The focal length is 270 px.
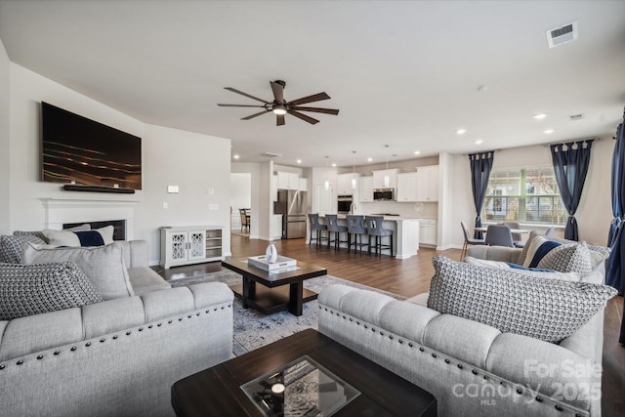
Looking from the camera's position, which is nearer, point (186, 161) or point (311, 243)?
point (186, 161)

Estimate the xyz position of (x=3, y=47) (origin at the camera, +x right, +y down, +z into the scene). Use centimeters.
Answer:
(-281, -147, 245)

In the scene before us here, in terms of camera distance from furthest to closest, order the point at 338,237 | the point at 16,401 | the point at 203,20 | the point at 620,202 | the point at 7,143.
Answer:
the point at 338,237 > the point at 620,202 > the point at 7,143 > the point at 203,20 > the point at 16,401

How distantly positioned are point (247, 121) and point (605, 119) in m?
5.83

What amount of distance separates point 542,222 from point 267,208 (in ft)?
23.6

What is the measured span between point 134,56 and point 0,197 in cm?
174

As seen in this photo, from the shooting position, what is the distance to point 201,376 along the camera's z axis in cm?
98

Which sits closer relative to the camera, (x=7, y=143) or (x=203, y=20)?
(x=203, y=20)

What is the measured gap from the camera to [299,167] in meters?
9.95

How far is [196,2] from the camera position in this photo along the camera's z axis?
6.23 feet

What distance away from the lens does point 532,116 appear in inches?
165

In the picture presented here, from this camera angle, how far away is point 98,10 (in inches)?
78.2

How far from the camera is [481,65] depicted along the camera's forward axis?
8.87ft

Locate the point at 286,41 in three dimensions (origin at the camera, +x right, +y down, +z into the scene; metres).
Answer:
(-0.23, -1.46, 2.35)

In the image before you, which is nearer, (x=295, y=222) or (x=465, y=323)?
(x=465, y=323)

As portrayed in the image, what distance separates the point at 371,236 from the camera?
22.2 feet

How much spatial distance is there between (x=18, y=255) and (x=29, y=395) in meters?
1.17

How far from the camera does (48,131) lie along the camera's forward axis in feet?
9.70

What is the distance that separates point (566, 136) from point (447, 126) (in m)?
2.76

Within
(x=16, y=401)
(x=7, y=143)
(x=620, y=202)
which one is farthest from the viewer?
(x=620, y=202)

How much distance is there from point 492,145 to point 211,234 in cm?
659

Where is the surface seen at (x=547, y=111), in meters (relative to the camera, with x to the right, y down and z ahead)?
(3.47, -1.43, 3.98)

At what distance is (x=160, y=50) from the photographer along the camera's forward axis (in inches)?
98.2
